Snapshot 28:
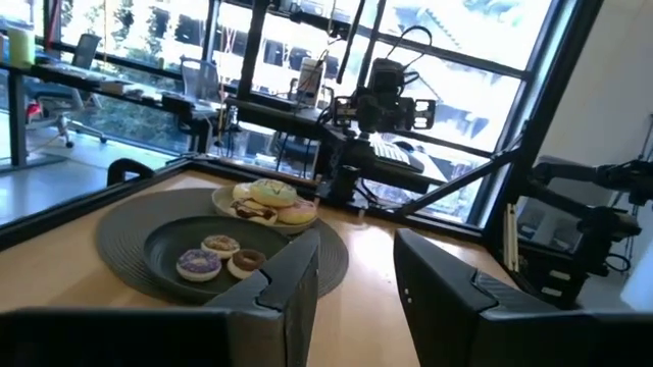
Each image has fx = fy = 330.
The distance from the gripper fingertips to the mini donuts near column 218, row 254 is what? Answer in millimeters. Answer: Around 351 mm
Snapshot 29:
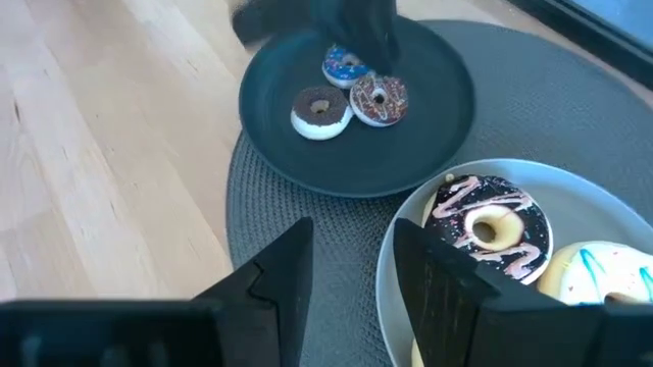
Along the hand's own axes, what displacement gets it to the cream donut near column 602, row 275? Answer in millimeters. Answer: 156 mm right, 65 mm down, 69 mm forward
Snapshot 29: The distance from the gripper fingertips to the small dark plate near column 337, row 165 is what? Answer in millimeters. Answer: Around 161 mm
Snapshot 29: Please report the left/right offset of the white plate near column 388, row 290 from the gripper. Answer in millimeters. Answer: 31 mm right
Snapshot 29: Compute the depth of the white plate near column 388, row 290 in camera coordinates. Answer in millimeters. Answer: Around 214 mm
